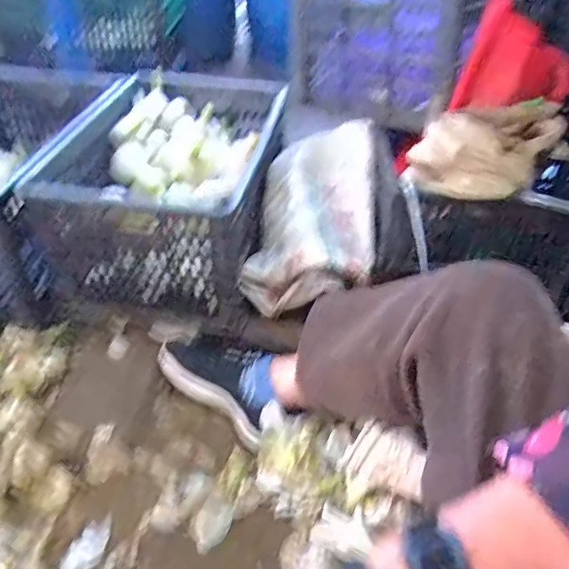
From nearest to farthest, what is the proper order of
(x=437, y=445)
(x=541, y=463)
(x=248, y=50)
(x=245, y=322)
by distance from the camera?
1. (x=541, y=463)
2. (x=437, y=445)
3. (x=245, y=322)
4. (x=248, y=50)

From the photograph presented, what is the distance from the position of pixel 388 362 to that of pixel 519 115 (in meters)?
0.464

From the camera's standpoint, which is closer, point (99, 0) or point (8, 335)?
point (8, 335)

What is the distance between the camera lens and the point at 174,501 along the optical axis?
692 mm

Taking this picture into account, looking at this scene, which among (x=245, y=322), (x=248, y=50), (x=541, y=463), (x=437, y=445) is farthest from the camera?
(x=248, y=50)

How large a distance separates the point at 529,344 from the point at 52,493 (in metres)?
0.577

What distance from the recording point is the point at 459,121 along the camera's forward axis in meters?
0.719

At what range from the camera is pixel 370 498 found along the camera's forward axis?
65.0cm

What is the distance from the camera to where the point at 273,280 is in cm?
80.6

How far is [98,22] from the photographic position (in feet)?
4.583

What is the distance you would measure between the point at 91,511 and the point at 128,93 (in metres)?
0.706

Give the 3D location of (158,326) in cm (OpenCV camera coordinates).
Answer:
(-19.7, 6.6, 85.4)

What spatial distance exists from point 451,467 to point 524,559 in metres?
0.158

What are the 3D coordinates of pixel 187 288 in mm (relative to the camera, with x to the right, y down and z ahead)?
(-144, 5, 810)

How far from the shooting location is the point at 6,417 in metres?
0.703

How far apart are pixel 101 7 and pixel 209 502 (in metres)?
1.243

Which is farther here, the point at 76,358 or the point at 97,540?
the point at 76,358

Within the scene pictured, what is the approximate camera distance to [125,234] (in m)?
0.759

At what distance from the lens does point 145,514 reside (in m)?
0.677

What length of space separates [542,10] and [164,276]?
1.007 m

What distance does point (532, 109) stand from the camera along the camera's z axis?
0.806 m

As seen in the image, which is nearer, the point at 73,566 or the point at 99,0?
the point at 73,566

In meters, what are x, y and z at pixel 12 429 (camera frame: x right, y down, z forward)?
(-0.341, 0.182, 0.691)
